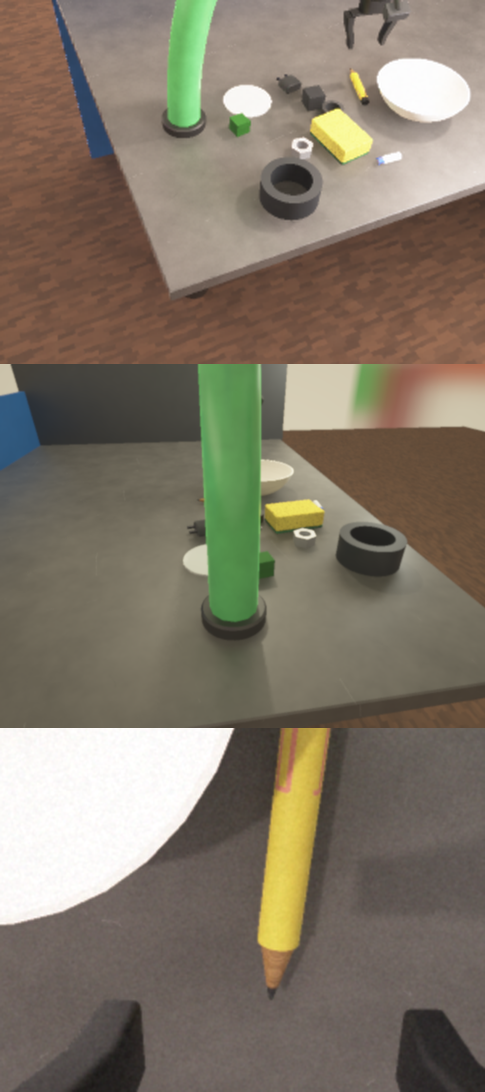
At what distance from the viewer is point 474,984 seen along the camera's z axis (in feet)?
0.811

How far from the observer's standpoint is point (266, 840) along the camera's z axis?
0.231 metres

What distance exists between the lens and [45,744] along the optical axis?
219mm

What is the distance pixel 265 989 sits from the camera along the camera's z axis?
10.12 inches

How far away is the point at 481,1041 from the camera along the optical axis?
257 millimetres

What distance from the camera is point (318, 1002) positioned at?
257 mm

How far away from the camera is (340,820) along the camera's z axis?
226 mm

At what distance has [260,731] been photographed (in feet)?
0.710
